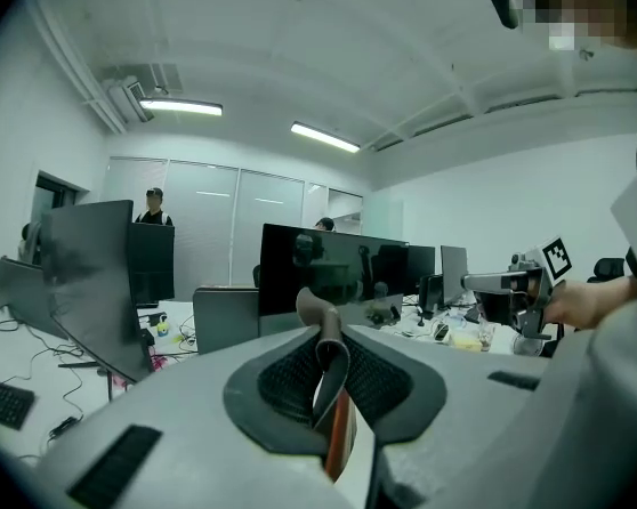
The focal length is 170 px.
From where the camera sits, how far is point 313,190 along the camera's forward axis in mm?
3236

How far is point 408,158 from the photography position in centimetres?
301.5

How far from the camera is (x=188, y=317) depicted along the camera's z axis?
0.730 meters

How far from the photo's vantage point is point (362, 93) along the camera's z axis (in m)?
2.098

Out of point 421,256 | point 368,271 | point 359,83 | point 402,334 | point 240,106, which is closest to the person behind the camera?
point 368,271

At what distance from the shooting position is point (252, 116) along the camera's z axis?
2.529 metres

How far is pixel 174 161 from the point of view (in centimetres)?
210.1

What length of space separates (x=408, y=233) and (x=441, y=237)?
2.218 feet

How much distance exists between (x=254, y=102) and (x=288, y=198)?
1989 mm

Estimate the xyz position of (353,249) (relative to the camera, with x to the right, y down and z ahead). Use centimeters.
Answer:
(11.8, -1.7, 57.4)

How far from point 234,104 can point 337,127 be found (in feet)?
6.929

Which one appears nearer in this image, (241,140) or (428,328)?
(428,328)

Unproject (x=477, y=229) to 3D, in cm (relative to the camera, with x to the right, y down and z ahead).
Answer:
(225.5, -31.1, 188.4)

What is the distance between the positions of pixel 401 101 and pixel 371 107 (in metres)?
0.549

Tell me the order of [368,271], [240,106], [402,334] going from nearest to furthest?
[368,271], [402,334], [240,106]

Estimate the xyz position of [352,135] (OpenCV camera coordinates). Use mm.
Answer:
(746, -2692, 3326)

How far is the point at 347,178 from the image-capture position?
3.559 meters

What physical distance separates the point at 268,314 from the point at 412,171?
3666 millimetres

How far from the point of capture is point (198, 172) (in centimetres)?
231.1

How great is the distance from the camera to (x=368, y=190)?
151.04 inches

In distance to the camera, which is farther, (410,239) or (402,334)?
(410,239)

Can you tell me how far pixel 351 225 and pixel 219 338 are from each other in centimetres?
356.8

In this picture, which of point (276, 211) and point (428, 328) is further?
point (276, 211)
